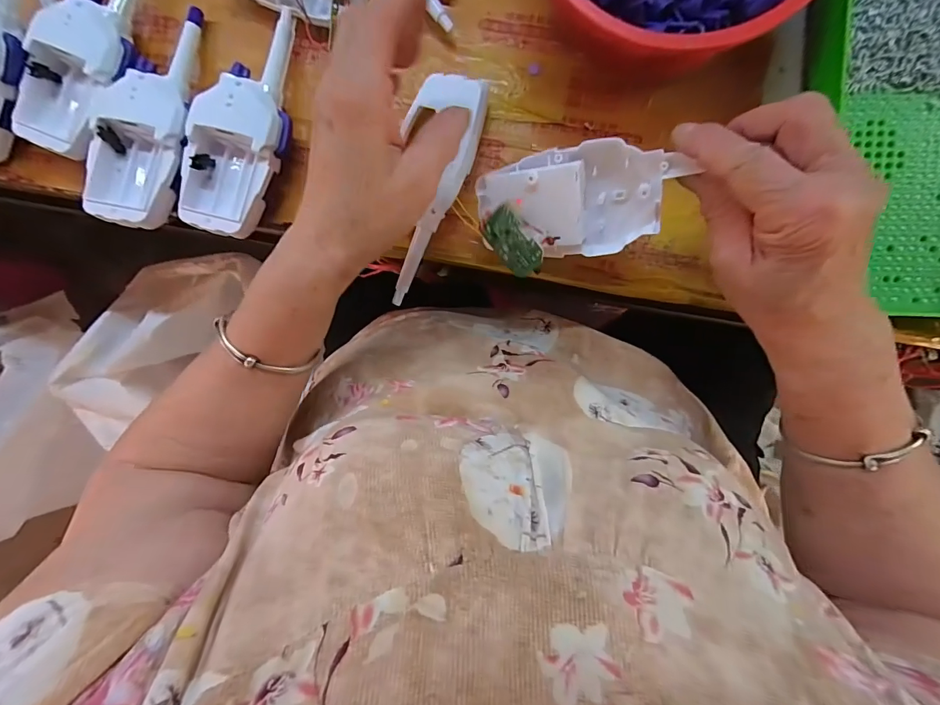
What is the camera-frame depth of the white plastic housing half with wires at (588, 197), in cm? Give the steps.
Edges: (477, 199), (701, 171)
Physical size across the line of sight ≈ 13.8 cm
Apparent size = √((701 - 477)² + (199 - 171)²) = 226 px
Focal length ≈ 400 px
Distance = focal length × physical size / apparent size = 400 × 13.8 / 226 = 24.4 cm
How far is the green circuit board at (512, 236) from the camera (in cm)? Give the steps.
Edges: (491, 213), (538, 272)
Physical size across the line of sight ≈ 4.7 cm
Apparent size = √((538 - 491)² + (272 - 213)²) = 75 px
Distance = focal length × physical size / apparent size = 400 × 4.7 / 75 = 25.1 cm
